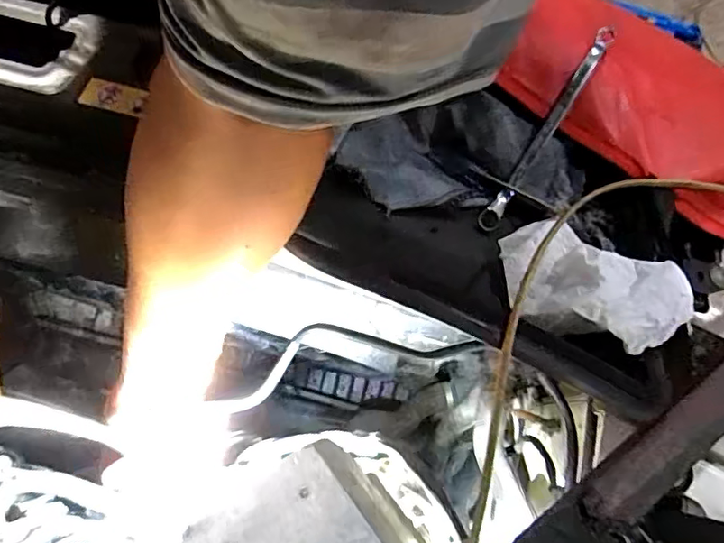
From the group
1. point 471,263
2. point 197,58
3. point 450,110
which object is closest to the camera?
point 197,58

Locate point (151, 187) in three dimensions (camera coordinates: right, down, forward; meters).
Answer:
(-0.106, -0.043, 0.287)

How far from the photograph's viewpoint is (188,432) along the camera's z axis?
45.7 cm

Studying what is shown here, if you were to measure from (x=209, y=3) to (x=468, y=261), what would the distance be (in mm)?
232

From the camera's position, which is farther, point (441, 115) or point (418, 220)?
point (441, 115)

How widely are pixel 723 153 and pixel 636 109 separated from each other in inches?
2.75

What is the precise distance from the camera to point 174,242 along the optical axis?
29.5cm

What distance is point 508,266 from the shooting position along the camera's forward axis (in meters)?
0.37

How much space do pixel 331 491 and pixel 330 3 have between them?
25.2cm

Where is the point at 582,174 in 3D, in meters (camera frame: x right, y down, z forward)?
(0.161, -0.071, 0.405)

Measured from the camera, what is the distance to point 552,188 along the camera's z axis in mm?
399

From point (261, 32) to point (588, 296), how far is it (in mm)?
236

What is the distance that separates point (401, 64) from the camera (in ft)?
0.78

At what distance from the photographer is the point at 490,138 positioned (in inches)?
16.27

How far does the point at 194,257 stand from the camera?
300mm

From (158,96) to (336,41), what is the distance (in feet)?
0.34

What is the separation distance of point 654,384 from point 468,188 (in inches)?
7.15

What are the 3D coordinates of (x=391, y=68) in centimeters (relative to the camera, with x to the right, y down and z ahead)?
(1.3, -8.7, 23.9)

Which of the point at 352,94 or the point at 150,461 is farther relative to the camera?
the point at 150,461

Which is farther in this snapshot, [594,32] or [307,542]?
[594,32]

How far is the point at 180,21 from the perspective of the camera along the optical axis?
229 millimetres

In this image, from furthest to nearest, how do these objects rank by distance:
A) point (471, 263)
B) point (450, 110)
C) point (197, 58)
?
point (450, 110) > point (471, 263) > point (197, 58)

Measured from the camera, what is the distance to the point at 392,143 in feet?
1.42
